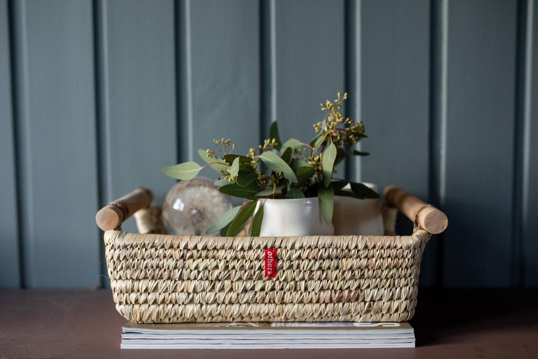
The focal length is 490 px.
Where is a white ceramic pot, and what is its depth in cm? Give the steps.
Pixel: (293, 218)
Edges: (256, 210), (332, 224)
Span in the image = sqrt((332 - 256)^2 + (224 - 210)^2) = 77 px
Physical span: about 7.8 cm
Distance = focal length * physical span / span in the image = 490 * 7.8 / 77 = 49.6 cm
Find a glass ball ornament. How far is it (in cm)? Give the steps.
Pixel: (193, 207)
Edges: (163, 221), (227, 194)
Span in the image = sqrt((227 - 163)^2 + (221 - 194)^2) = 69 px
Physical span: about 8.0 cm
Distance = focal length * physical span / span in the image = 490 * 8.0 / 69 = 56.8 cm
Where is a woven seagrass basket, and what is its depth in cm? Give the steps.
Pixel: (241, 272)
Edges: (110, 269), (419, 269)
Span in the image = 419 - 110 = 309 px
Physical span: about 29.9 cm
Distance = focal length * physical span / span in the image = 490 * 29.9 / 309 = 47.4 cm
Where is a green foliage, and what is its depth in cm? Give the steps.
Pixel: (282, 168)
Edges: (168, 175), (365, 136)
Span in the image = sqrt((365 - 168)^2 + (175 - 136)^2) = 201 px
Physical span: about 21.1 cm
Distance = focal length * physical span / span in the image = 490 * 21.1 / 201 = 51.4 cm
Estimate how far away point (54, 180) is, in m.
0.68
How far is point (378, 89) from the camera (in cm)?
68.0
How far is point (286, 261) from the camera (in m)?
0.47
